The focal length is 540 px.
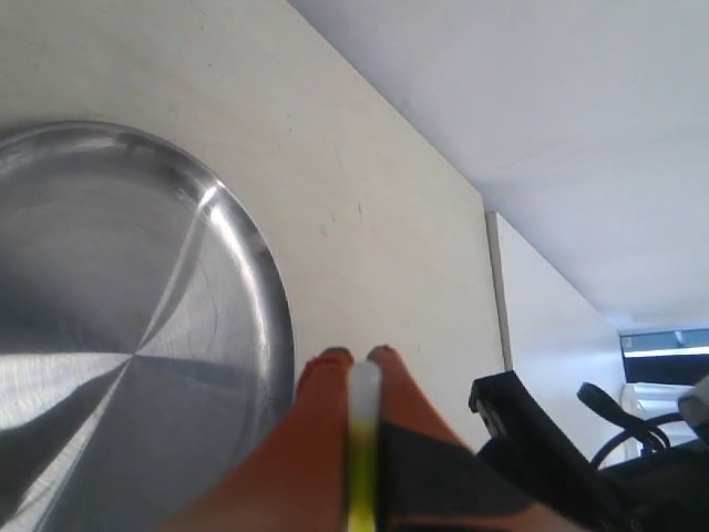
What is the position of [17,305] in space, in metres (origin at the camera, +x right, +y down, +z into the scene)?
(-0.165, 0.031, 0.271)

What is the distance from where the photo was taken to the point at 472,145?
86.7 cm

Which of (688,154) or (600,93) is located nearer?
(600,93)

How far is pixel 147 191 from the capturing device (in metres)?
0.35

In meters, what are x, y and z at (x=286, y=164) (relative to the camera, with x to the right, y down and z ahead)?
(-0.062, -0.071, 0.507)

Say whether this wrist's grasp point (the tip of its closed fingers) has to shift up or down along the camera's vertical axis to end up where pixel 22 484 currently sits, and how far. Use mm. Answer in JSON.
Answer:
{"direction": "down", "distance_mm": 81}

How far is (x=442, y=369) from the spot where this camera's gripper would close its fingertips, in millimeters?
617

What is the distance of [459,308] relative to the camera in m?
0.81

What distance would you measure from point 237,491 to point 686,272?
1433mm

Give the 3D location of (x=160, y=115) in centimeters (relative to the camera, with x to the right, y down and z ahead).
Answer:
(-13.5, -8.8, 38.3)

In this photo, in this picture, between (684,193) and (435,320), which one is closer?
(435,320)

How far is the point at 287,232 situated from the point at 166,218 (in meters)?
0.14

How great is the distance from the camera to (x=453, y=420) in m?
0.70

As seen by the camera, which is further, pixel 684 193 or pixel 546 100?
pixel 684 193

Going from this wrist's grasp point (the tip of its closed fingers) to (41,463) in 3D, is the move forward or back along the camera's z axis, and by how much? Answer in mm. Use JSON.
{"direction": "forward", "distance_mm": 145}

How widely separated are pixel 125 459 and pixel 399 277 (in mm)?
410

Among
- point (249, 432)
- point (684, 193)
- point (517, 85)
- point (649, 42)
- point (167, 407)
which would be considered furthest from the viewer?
point (684, 193)

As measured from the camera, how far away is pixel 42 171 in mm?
292

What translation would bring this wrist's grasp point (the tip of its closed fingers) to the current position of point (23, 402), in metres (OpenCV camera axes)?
(-0.159, 0.046, 0.145)

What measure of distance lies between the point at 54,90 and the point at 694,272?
4.444ft

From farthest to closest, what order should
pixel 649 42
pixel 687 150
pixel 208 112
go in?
pixel 687 150 → pixel 649 42 → pixel 208 112

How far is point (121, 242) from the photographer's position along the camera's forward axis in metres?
0.33

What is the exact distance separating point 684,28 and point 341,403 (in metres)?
0.72

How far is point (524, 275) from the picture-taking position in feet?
3.44

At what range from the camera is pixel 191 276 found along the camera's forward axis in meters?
0.37

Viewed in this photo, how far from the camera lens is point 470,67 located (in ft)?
2.35

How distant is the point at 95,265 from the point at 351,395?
26.1cm
